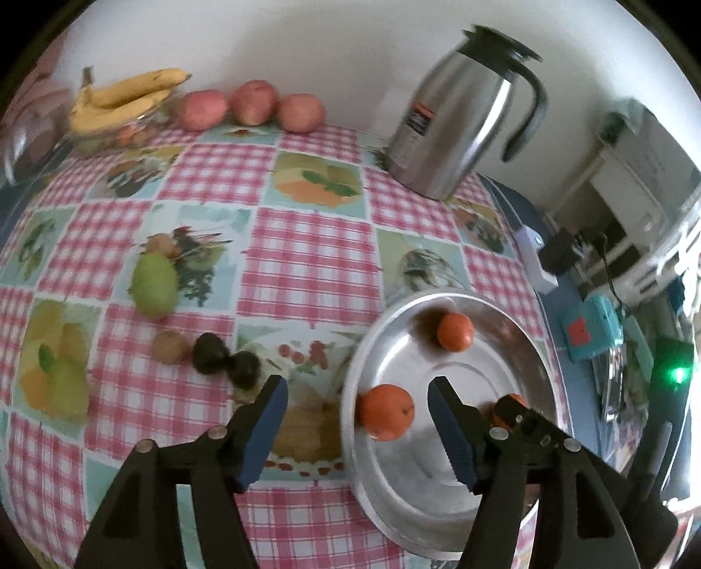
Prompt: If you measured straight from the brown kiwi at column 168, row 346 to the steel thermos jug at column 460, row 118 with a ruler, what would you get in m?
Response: ~0.378 m

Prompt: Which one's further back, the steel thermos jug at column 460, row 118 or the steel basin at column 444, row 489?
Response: The steel thermos jug

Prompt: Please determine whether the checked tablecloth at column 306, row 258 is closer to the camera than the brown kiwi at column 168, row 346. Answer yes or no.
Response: No

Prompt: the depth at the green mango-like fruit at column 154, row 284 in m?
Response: ~0.149 m

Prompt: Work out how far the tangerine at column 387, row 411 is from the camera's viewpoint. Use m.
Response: ~0.162 m

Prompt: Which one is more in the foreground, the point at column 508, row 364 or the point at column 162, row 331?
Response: The point at column 162, row 331

